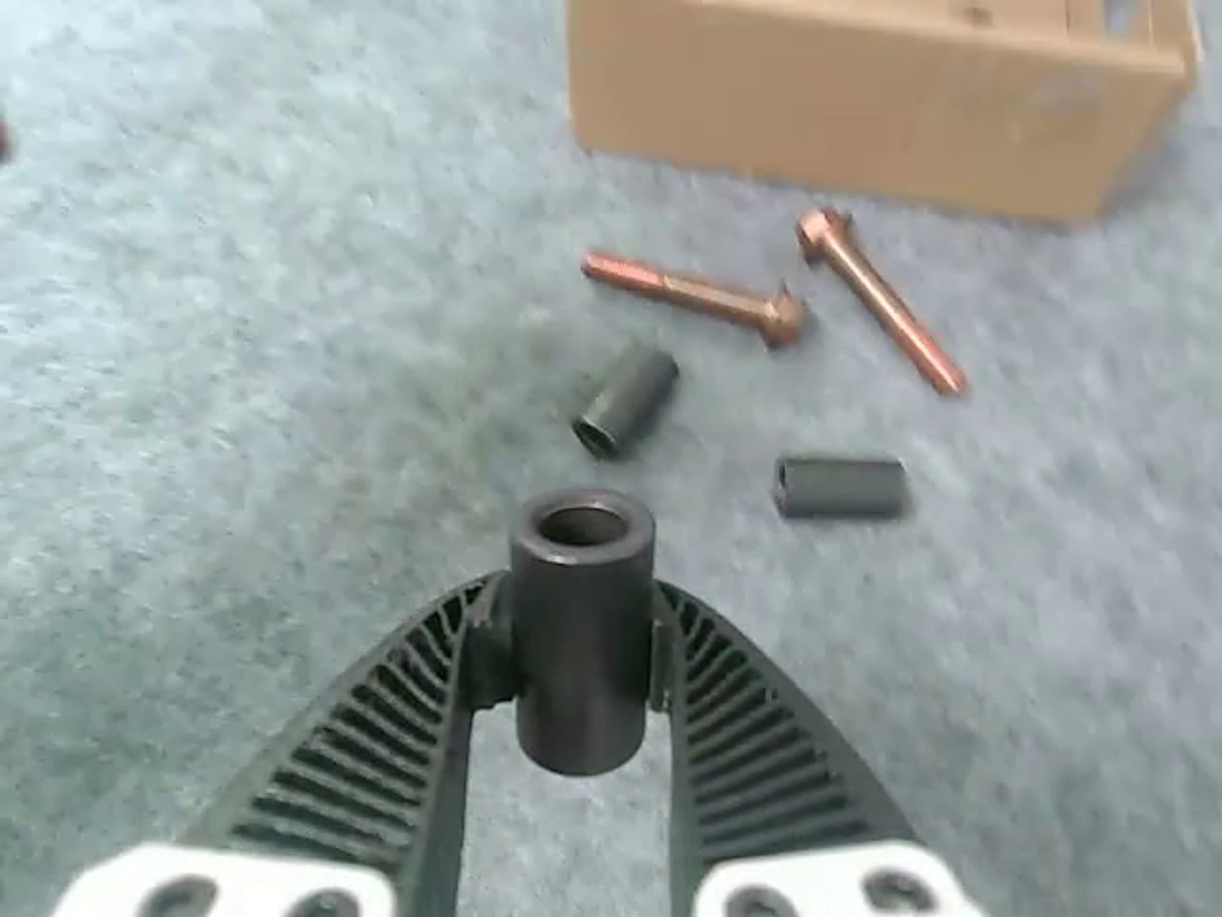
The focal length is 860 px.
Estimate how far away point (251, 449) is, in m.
0.261
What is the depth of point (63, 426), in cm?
26.2
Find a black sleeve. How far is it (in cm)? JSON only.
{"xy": [579, 623], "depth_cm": 11.1}
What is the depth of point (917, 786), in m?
0.225
